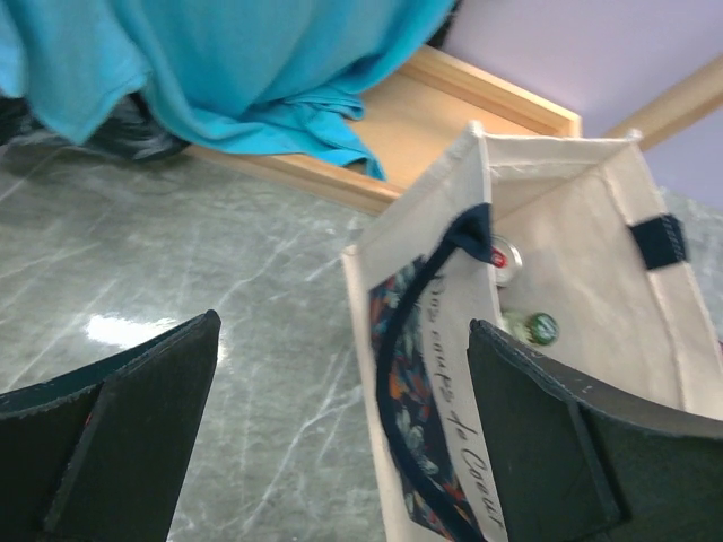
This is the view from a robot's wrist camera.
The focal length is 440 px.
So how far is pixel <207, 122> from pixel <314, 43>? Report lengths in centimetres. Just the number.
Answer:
12.8
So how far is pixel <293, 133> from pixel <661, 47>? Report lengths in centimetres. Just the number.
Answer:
46.2
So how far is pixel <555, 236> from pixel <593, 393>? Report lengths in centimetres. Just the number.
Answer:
34.3
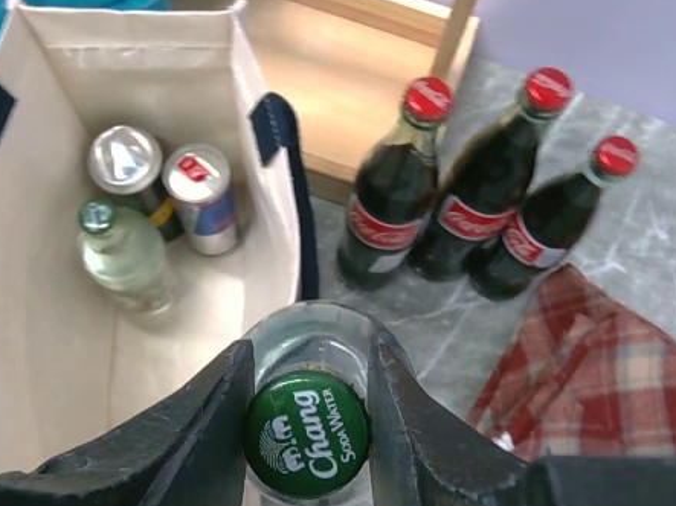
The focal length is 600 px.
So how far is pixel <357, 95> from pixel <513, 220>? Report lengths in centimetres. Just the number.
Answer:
26.3
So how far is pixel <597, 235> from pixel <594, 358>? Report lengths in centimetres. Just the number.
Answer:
14.9
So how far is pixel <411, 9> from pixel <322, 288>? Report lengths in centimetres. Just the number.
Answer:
31.9
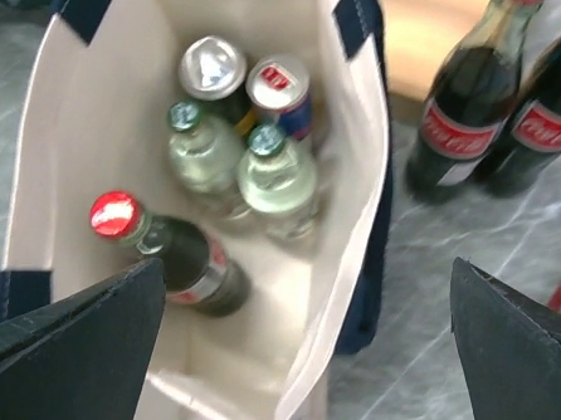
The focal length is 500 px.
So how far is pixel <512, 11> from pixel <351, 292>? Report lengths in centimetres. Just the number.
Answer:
17.4
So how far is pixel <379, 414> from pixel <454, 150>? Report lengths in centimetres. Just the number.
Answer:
25.0
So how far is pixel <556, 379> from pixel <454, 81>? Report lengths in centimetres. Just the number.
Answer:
28.7
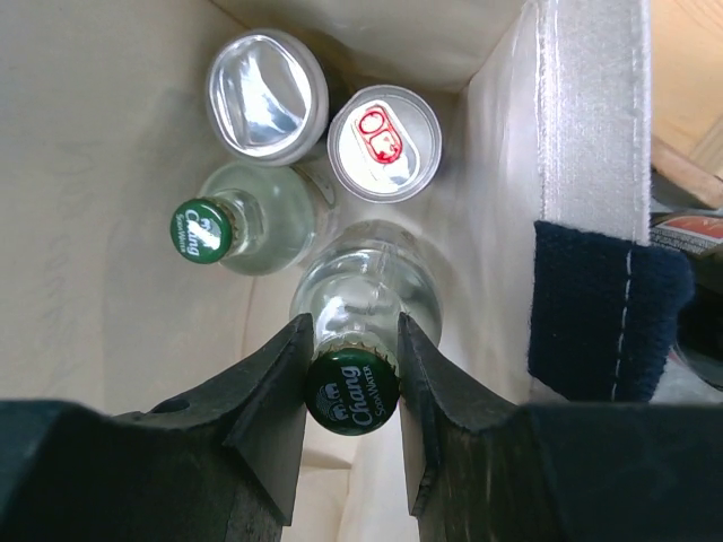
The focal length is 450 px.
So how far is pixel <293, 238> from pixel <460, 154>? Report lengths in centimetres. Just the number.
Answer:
11.0
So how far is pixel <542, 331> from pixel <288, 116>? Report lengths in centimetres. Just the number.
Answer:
13.8
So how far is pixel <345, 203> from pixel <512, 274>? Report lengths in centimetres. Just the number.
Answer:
22.5
